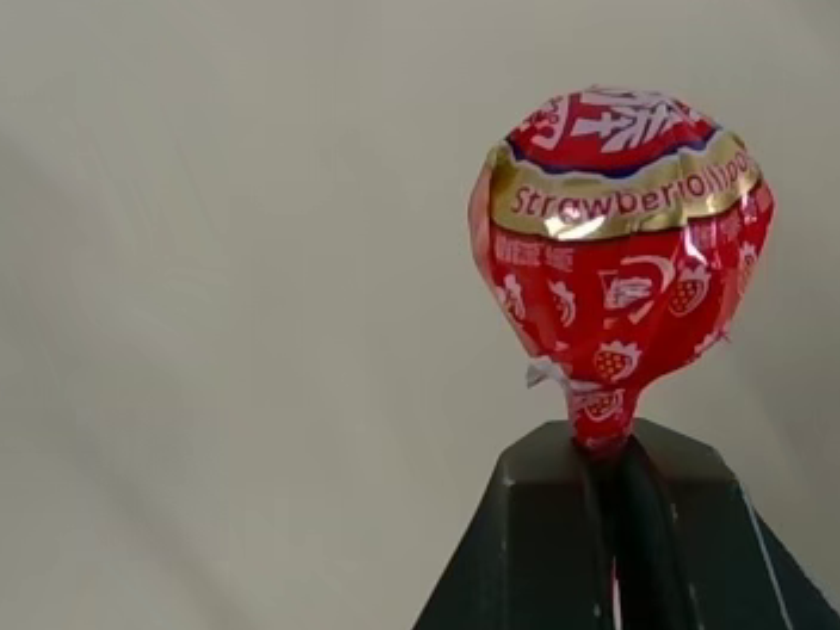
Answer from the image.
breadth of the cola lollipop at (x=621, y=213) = 3 cm.
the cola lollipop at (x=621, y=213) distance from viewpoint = 8 cm.
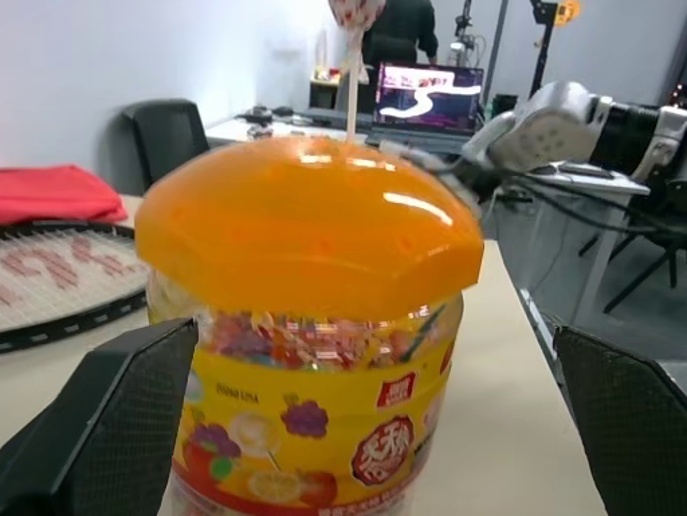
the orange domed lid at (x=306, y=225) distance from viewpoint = 16 cm.
